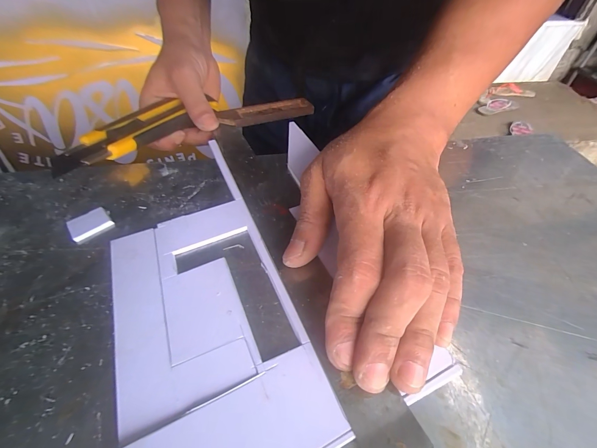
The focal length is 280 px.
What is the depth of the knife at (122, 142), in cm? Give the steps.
Edges: (51, 167), (185, 109)
True span parallel to the image plane ~ 12.9 cm
Span in the image = sqrt((185 - 51)**2 + (167 - 109)**2) = 146 px
Depth = focal length * true span / span in the image = 280 * 12.9 / 146 = 24.7 cm
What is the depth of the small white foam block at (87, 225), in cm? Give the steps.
Edges: (70, 234), (109, 216)
True span parallel to the image plane ~ 2.9 cm
Span in the image = sqrt((109 - 70)**2 + (234 - 216)**2) = 43 px
Depth = focal length * true span / span in the image = 280 * 2.9 / 43 = 18.9 cm
